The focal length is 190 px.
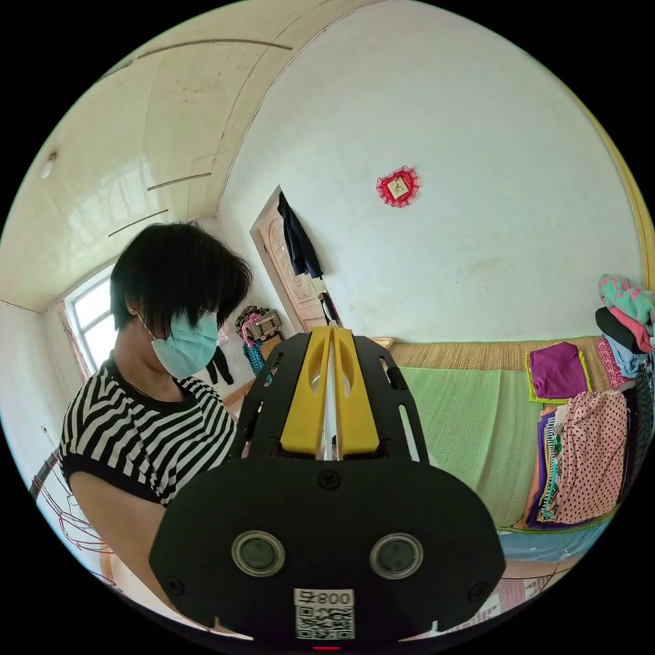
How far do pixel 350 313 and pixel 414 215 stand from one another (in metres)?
1.345

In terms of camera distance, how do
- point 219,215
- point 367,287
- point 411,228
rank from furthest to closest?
1. point 219,215
2. point 367,287
3. point 411,228

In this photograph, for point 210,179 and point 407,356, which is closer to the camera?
point 407,356

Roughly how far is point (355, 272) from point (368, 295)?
0.290 metres

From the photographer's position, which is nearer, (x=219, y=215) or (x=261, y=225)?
(x=261, y=225)

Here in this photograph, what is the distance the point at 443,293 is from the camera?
1462mm

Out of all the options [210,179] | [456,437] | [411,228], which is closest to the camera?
[456,437]

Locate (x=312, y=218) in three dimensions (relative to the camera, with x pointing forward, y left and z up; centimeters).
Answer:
(212.5, 22.8, 142.9)

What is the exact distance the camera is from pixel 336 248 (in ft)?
6.823

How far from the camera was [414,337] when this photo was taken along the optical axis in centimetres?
186.0

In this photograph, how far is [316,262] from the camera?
232.8 cm

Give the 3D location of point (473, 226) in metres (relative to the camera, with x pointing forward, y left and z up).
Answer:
(1.046, -1.059, 0.790)

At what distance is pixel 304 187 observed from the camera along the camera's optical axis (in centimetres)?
195.8

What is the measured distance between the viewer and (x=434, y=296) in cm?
153.2

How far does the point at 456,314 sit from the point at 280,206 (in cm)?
269.4

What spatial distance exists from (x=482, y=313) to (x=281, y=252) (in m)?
2.969

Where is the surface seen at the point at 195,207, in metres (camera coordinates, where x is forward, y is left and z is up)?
(3.522, 3.441, 3.212)

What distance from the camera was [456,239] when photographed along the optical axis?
3.912 ft

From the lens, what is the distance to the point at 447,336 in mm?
1591

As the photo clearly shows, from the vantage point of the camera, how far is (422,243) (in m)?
1.406

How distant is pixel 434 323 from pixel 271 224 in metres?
2.979

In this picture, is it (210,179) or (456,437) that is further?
(210,179)

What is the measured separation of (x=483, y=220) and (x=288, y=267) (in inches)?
108.47
